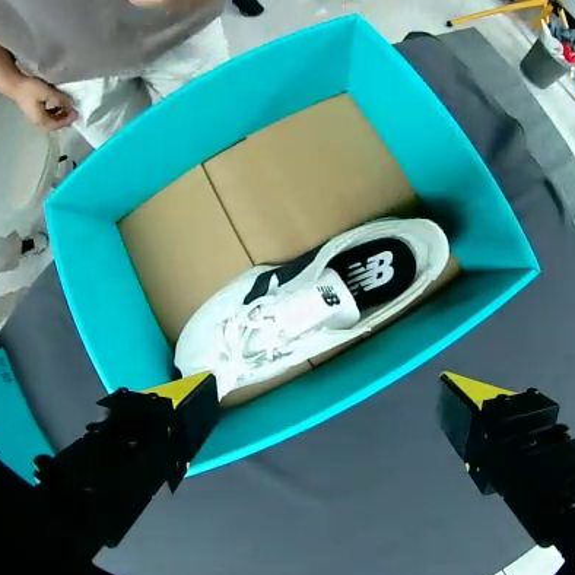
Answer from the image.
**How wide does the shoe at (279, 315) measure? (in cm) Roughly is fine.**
9 cm

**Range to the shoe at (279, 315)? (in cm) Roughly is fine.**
25 cm

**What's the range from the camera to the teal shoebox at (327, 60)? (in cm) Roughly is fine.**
28 cm

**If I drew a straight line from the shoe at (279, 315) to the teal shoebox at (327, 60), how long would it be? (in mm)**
269 mm

